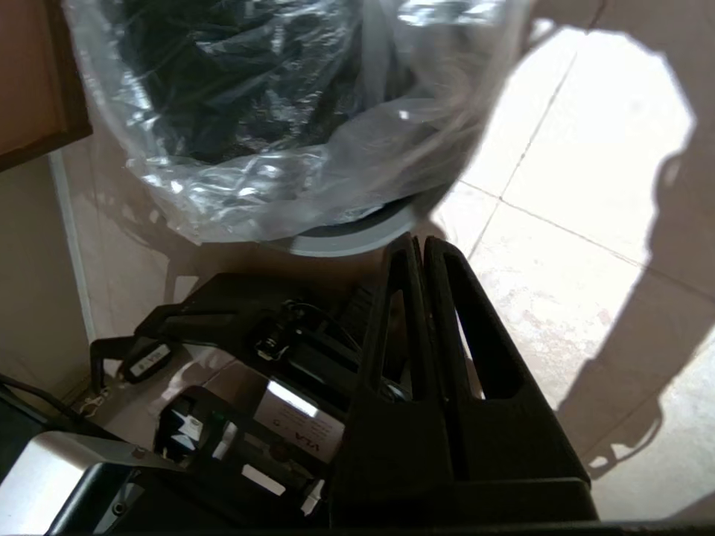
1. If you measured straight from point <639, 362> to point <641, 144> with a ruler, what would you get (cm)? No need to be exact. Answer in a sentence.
The segment joining point <639, 362> and point <641, 144> has a length of 29 cm.
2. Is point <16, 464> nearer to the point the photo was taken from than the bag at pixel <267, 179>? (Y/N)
N
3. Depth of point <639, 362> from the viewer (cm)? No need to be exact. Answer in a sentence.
The distance between the camera and point <639, 362> comes out to 59 cm.
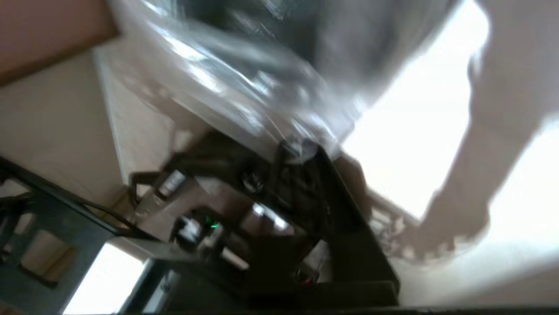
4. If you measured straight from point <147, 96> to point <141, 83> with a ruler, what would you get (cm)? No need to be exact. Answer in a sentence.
The segment joining point <147, 96> and point <141, 83> has a length of 4 cm.
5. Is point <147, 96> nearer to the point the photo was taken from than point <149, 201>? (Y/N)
N
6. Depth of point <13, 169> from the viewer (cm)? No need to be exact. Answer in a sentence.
The distance between the camera and point <13, 169> comes out to 37 cm.
